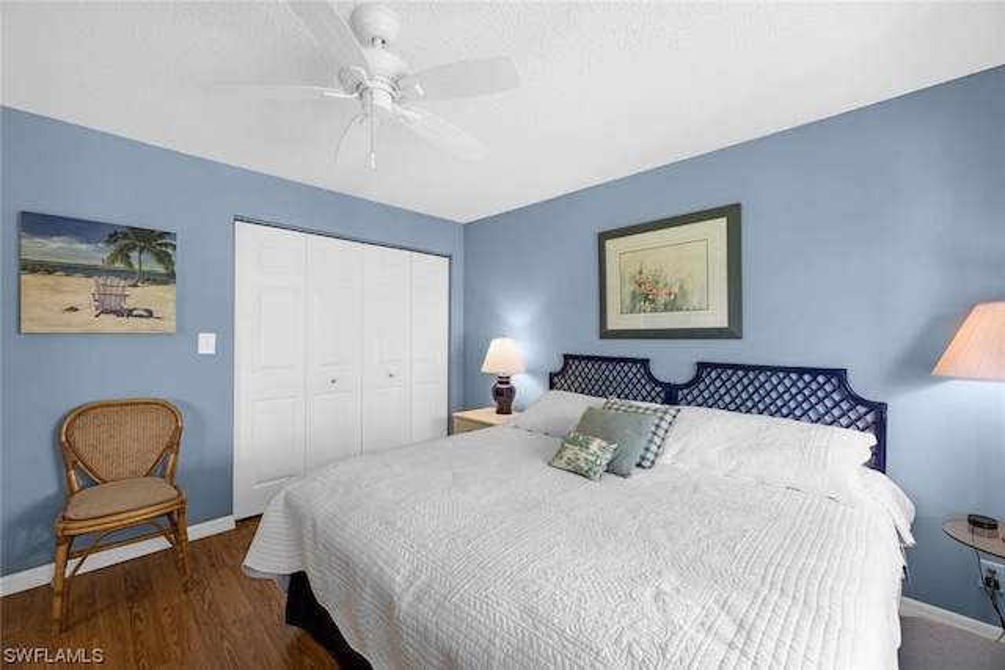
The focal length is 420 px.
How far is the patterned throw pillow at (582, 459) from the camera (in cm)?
200.6
